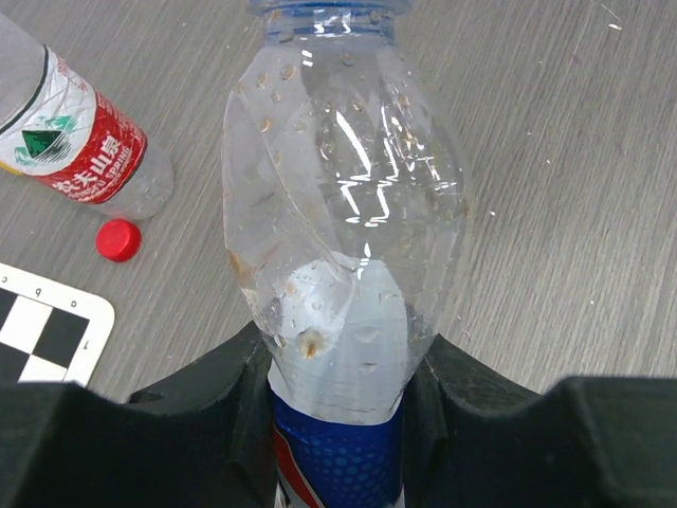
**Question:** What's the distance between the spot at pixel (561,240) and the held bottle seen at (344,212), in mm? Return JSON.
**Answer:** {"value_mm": 235}

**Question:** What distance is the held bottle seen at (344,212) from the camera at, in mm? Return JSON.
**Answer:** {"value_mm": 79}

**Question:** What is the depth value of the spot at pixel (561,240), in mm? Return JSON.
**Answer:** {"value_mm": 272}

